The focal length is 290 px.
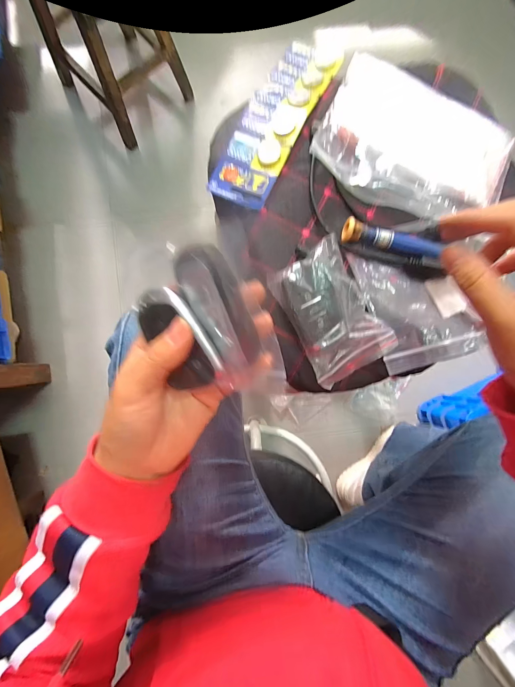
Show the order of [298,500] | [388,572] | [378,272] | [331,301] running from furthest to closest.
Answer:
[298,500] → [388,572] → [378,272] → [331,301]

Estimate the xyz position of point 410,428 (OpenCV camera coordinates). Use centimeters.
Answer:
(31.7, 17.6, 59.6)

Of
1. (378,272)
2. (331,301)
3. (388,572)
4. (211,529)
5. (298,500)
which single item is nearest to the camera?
(331,301)

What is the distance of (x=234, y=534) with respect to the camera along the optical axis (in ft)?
1.021

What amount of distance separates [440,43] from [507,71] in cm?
26.4

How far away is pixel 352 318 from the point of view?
0.726ft

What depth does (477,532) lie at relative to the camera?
29.8 centimetres

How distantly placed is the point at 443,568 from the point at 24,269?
941 millimetres

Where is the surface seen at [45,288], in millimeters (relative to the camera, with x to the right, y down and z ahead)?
(-520, -135, 706)

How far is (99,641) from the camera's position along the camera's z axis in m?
0.200

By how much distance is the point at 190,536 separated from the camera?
0.282 meters

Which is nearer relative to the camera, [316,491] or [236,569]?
[236,569]

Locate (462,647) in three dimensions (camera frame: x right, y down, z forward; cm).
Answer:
(21.2, 31.4, 29.8)

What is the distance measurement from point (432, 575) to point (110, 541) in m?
0.327

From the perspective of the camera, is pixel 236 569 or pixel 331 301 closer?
pixel 331 301

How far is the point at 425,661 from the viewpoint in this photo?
0.300 meters

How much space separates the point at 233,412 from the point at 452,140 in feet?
1.023

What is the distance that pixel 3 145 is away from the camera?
74.2cm

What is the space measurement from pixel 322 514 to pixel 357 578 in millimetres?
120

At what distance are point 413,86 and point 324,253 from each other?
168 millimetres

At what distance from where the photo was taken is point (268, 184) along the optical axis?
0.242 metres

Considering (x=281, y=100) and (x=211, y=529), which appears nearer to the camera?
(x=281, y=100)

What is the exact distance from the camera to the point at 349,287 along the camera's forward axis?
221 mm
